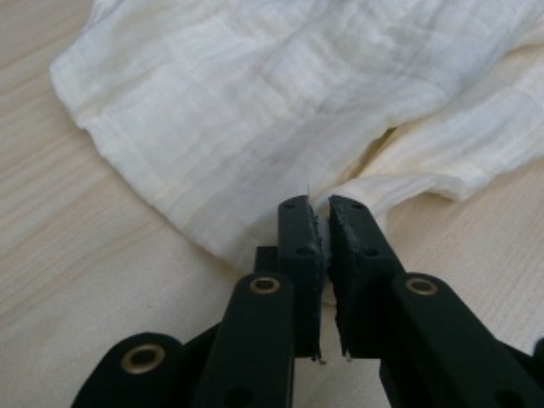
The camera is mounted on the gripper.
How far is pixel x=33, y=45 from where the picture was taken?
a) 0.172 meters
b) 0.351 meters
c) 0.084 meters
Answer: a) 0.172 meters
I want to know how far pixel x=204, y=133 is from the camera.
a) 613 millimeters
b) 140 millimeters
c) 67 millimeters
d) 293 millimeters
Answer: b) 140 millimeters
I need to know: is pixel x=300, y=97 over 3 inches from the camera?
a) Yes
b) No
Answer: a) Yes
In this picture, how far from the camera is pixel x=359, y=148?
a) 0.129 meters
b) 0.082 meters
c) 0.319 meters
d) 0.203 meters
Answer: a) 0.129 meters
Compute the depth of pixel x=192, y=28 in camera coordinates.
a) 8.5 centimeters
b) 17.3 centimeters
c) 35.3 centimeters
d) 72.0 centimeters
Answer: b) 17.3 centimeters
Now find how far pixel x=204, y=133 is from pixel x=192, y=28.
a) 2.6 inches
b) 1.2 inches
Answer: a) 2.6 inches
